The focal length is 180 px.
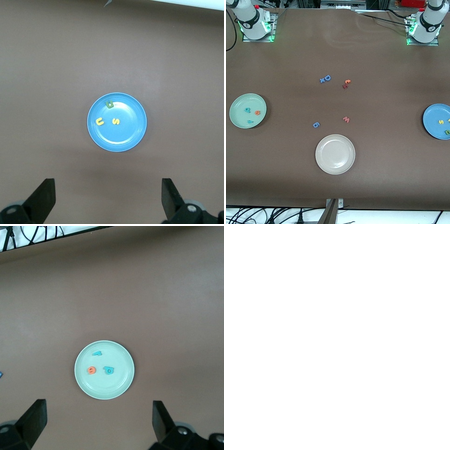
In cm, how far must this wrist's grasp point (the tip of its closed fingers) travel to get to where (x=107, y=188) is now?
50.9

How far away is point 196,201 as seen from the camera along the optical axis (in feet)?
2.010

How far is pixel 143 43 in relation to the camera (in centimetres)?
61.9

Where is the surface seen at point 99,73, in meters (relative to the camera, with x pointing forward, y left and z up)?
(0.628, 0.042, 0.132)

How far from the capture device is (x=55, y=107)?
638mm

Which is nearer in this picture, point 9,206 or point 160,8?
point 9,206

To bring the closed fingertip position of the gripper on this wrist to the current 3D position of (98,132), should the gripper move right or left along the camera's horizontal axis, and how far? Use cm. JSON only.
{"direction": "left", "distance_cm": 4.2}

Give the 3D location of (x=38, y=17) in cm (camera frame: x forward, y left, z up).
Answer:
(63.9, 25.6, 32.6)

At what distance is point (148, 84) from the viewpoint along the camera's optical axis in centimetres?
61.9

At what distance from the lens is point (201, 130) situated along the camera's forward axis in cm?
61.0

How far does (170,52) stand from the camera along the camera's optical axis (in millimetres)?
614

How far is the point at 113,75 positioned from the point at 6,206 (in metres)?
0.598

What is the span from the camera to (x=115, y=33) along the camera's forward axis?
624 millimetres

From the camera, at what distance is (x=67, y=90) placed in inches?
24.99

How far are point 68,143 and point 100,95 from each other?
20.3 cm

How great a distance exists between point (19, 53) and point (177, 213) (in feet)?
2.298

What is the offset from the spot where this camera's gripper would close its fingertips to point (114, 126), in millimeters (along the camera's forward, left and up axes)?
(456, -13, 15)

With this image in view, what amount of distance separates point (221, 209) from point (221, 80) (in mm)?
453

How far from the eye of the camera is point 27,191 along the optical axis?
2.121 ft

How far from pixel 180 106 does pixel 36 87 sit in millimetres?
503

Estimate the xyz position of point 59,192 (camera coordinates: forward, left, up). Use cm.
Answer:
(64.0, 18.6, -28.3)

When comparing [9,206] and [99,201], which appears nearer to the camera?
[9,206]

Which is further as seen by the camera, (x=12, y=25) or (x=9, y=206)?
(x=12, y=25)

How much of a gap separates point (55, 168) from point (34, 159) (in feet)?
0.269

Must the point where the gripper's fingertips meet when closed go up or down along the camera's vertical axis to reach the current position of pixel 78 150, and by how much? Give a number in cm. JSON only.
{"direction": "down", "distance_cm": 7.0}
